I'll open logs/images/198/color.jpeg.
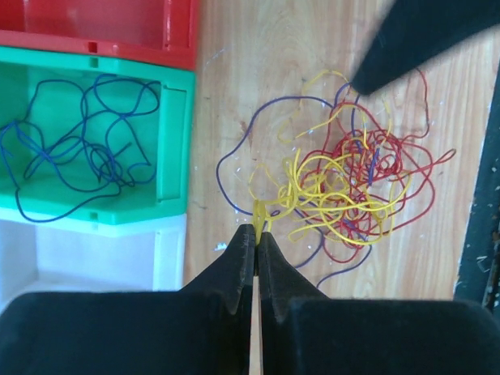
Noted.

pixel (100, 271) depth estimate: 0.370 metres
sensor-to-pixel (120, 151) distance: 0.332 metres
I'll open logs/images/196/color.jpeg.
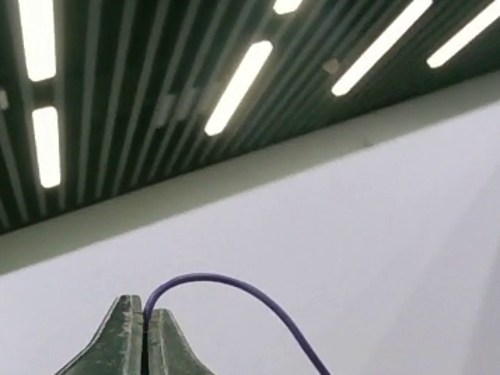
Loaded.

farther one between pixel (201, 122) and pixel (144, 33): pixel (201, 122)
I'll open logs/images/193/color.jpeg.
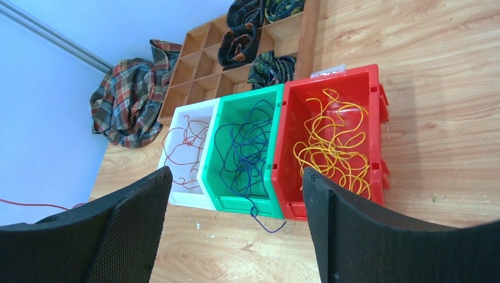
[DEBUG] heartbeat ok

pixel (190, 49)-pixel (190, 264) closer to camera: pixel (190, 264)
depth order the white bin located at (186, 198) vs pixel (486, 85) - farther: the white bin located at (186, 198)
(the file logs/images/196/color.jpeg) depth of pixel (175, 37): 2.982 metres
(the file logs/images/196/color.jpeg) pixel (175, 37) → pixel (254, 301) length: 2.371 metres
